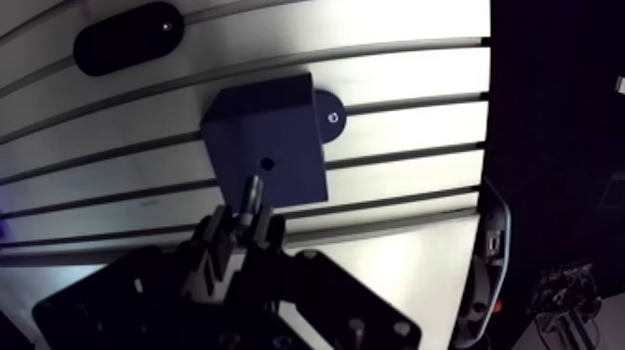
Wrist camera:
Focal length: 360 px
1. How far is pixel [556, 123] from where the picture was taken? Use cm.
About 134.3 cm.
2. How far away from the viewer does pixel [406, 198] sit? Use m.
Estimated at 0.348 m.
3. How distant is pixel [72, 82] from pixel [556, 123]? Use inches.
Just about 68.9 in.
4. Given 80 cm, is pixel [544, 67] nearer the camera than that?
No.
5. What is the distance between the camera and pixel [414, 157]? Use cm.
Depth: 32.0 cm.
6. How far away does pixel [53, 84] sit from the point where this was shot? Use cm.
Close to 26.3 cm.
